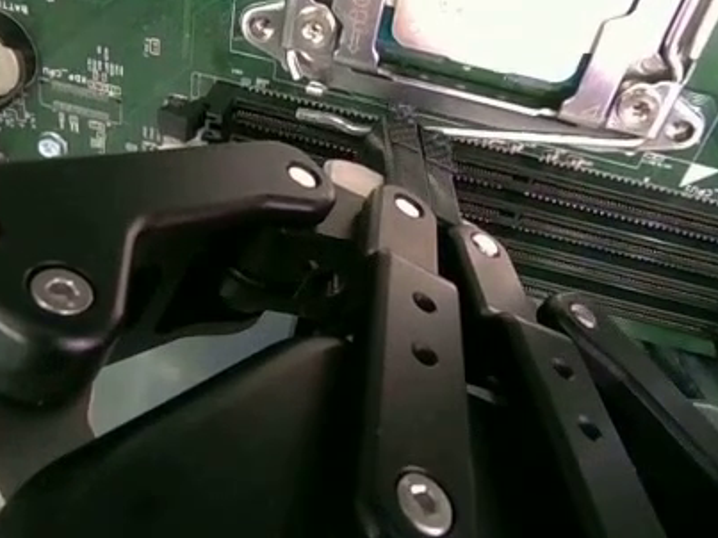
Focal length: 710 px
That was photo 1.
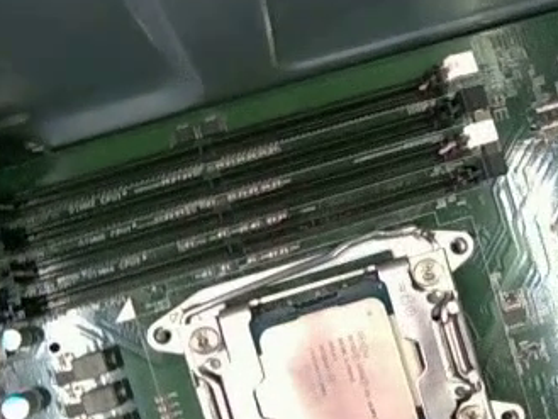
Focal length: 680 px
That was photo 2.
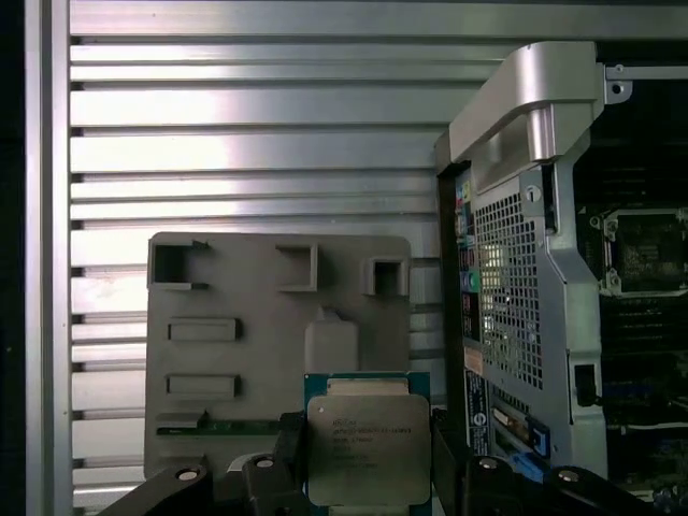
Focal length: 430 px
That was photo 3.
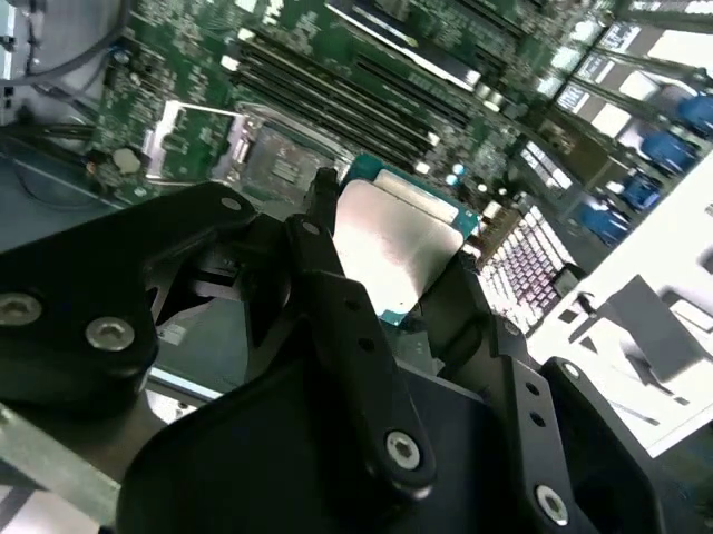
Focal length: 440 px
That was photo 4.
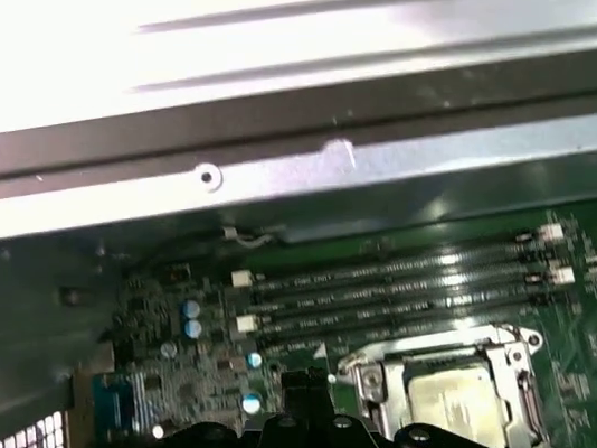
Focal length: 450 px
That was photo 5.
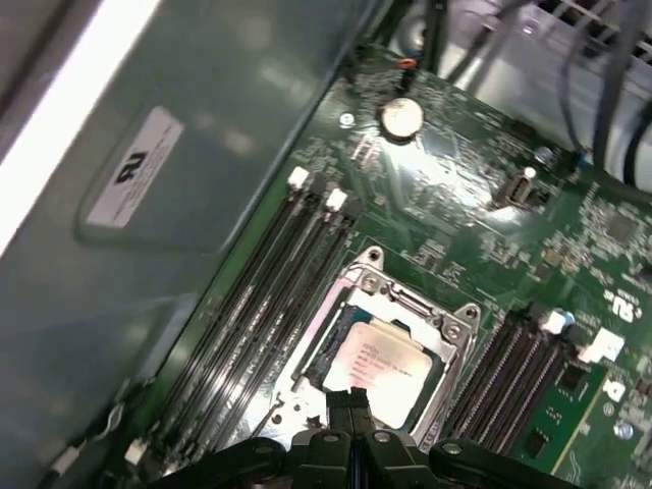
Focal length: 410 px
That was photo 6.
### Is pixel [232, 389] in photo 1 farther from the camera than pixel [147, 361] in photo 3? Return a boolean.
False

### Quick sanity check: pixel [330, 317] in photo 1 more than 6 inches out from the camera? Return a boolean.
False

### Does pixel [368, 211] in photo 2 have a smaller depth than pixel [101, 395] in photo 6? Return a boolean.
False

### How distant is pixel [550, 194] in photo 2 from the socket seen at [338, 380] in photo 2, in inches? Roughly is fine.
3 inches.

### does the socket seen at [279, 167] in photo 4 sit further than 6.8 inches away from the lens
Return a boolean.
True

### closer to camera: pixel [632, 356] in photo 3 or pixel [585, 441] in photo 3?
Pixel [585, 441] in photo 3.

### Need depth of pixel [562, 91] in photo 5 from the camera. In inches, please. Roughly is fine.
3 inches.

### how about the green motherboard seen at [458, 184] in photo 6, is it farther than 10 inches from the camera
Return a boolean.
False

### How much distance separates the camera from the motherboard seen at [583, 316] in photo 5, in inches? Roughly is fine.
9 inches.

